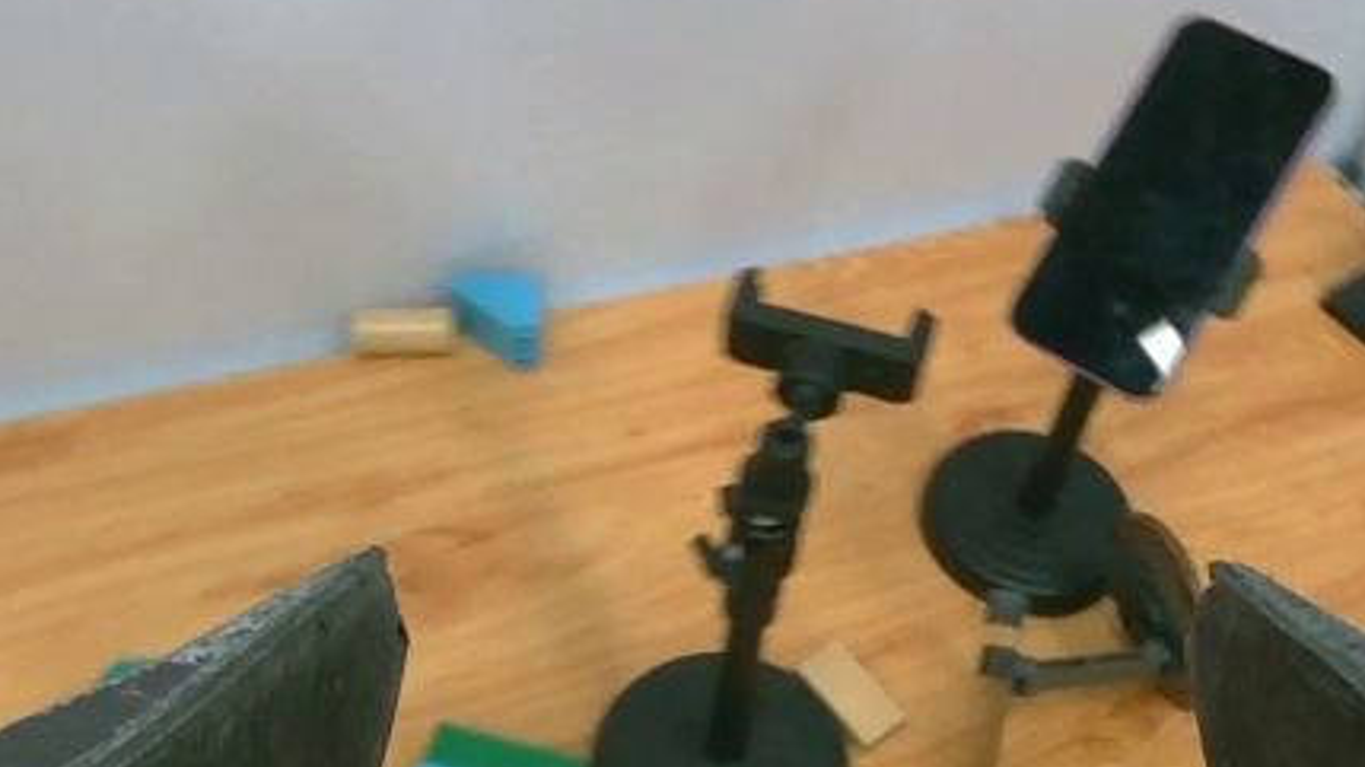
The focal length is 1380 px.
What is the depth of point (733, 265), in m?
0.82
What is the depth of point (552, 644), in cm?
63.1
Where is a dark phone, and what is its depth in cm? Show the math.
Position in the image: (1172, 202)
Endpoints: (1076, 367), (1260, 43)
Size in pixels = √((1260 − 1076)² + (367 − 43)²) = 373 px
Real size ≈ 14.2 cm
Distance = focal length × real size ÷ size in pixels = 1380 × 14.2 ÷ 373 = 52.5 cm
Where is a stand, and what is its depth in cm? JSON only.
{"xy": [720, 752], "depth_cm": 57.8}
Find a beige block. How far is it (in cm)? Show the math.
Position in the image: (870, 714)
Endpoints: (820, 653), (886, 735)
Size in pixels = √((886 − 820)² + (735 − 653)²) = 105 px
Real size ≈ 4.8 cm
Distance = focal length × real size ÷ size in pixels = 1380 × 4.8 ÷ 105 = 63.1 cm
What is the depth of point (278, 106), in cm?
62.3
